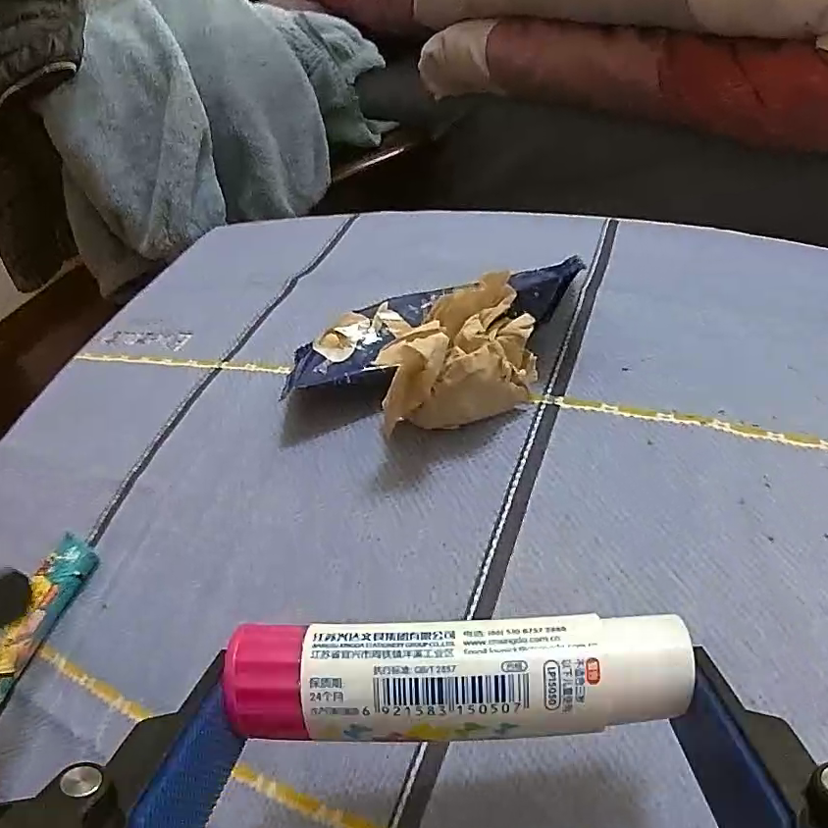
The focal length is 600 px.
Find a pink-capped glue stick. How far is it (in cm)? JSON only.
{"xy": [467, 677], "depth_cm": 9.9}
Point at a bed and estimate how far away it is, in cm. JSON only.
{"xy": [665, 44], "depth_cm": 35.5}
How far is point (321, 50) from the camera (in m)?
0.516
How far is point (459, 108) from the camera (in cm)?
58.5
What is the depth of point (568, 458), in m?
0.201
